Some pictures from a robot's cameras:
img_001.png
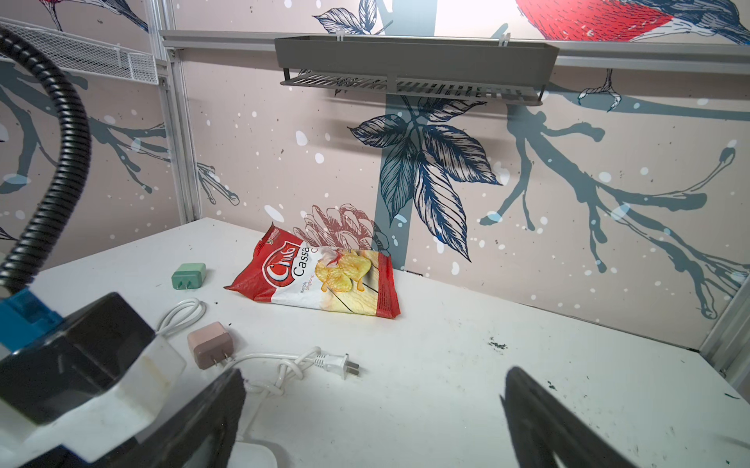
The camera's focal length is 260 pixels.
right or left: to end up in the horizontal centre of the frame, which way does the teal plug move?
Right.
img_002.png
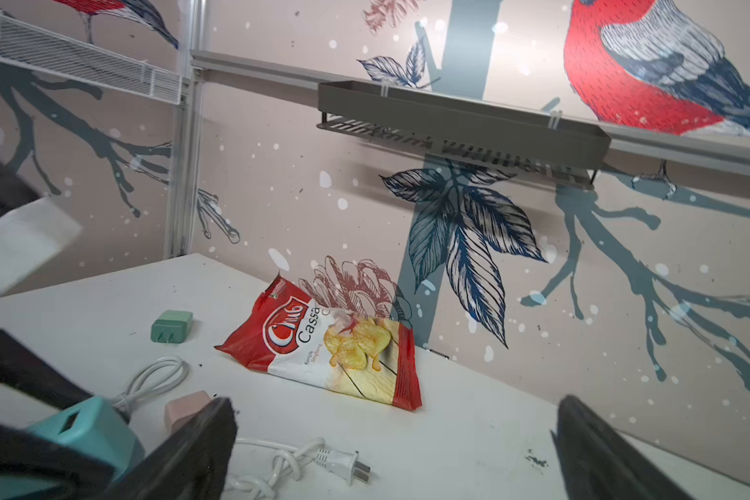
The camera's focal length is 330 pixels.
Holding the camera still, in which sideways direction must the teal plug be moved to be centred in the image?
Right.
